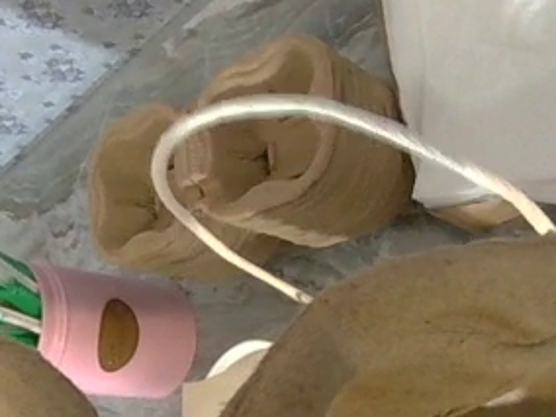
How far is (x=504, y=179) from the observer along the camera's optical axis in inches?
17.08

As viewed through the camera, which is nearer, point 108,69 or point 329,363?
point 329,363

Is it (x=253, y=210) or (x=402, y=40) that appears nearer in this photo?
(x=253, y=210)

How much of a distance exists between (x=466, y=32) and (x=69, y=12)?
417 mm

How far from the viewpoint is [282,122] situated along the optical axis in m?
0.508

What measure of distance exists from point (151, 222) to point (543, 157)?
27.4 centimetres

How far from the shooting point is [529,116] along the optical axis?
1.459ft

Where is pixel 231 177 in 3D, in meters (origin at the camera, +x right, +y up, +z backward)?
(-0.030, 0.019, -0.491)

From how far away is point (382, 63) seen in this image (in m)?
0.581

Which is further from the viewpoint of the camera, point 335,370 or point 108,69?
point 108,69

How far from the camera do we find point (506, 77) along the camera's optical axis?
465 millimetres

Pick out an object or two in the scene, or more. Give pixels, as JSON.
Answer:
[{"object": "brown cardboard cup carrier", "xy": [504, 402]}]

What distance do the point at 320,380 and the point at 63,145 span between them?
32.20 inches

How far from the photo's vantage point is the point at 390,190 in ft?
1.585

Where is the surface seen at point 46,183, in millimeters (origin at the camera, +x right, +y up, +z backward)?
(-269, 30, -873)

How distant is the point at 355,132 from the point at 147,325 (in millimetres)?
261

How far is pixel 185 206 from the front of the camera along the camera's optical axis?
1.793 ft

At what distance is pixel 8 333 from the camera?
0.535 m
